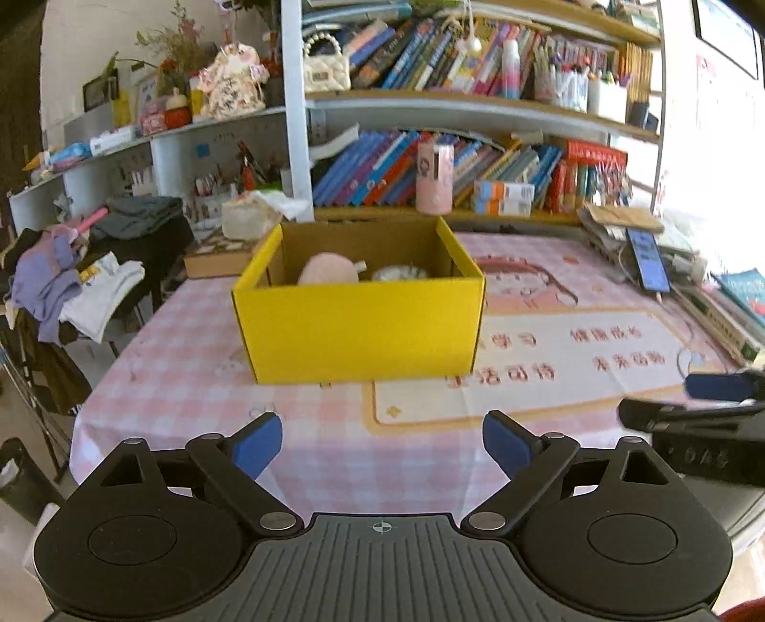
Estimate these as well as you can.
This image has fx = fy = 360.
Would the pink bottle at [434, 180] need a longer hook than the pink plush toy to pull it in to the camera?
(1) no
(2) yes
2
If this were one lens of a stereo pair, which would show the larger disparity between left and right images: the pink bottle at [434, 180] or the pink plush toy?
(1) the pink plush toy
(2) the pink bottle
1
